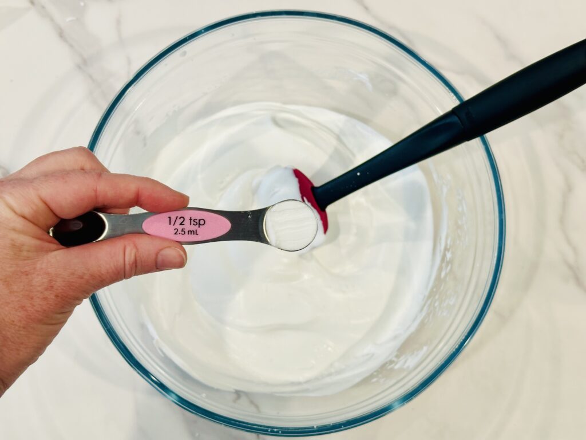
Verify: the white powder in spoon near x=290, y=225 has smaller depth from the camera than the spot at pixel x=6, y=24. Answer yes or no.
yes
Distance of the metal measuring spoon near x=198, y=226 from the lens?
about 0.334 metres
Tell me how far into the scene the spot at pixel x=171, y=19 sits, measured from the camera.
about 0.436 metres
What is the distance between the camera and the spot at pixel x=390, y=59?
about 0.415 metres
